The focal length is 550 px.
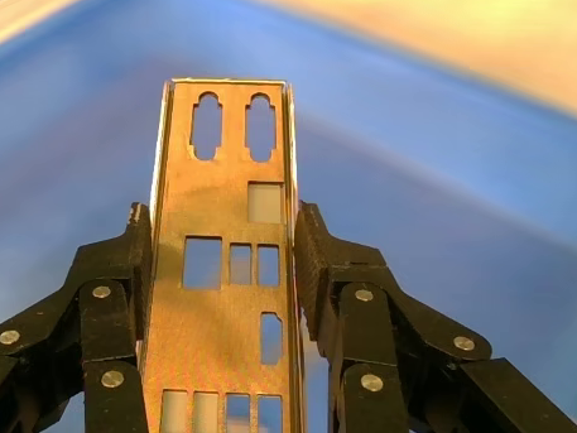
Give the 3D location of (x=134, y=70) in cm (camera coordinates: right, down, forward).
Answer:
(-12.7, -12.1, 43.9)

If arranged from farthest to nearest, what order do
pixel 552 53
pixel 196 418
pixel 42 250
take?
pixel 552 53
pixel 42 250
pixel 196 418

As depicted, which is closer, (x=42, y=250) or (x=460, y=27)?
(x=42, y=250)

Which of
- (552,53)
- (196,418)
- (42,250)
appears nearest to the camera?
(196,418)

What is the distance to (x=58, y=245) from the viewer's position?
13.02 inches

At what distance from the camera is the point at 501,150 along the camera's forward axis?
1.264 ft

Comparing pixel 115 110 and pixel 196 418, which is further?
pixel 115 110

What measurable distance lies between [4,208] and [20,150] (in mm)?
56

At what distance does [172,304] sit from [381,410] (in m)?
0.078

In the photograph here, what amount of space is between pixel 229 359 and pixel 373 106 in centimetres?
28.9

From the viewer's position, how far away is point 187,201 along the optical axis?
0.567 ft

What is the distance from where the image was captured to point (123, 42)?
1.421 ft

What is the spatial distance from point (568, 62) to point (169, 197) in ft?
1.326

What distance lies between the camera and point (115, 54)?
0.432 meters

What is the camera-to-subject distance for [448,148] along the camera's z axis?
0.389m

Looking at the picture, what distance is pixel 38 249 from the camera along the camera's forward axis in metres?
0.328

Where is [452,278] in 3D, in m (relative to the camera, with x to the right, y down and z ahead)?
(0.093, 0.036, 0.336)

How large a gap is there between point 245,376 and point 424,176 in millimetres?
264

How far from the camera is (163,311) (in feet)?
0.506

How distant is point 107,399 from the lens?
88 mm

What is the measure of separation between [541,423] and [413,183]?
0.289 metres

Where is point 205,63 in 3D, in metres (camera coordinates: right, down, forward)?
(-0.069, -0.125, 0.445)
